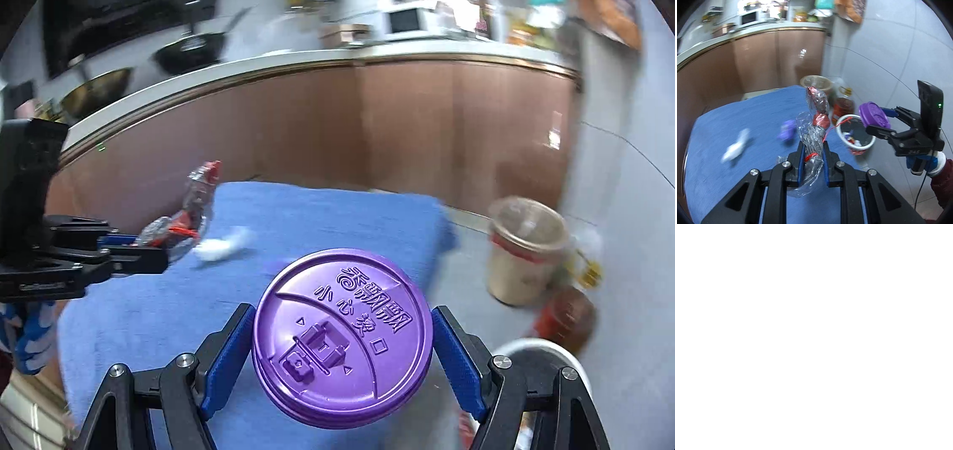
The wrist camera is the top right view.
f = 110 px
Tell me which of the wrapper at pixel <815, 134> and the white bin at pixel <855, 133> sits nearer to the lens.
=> Pretty sure it's the wrapper.
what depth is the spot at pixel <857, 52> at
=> 652mm.
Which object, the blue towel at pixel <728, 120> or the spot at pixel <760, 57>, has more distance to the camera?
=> The spot at pixel <760, 57> is further.
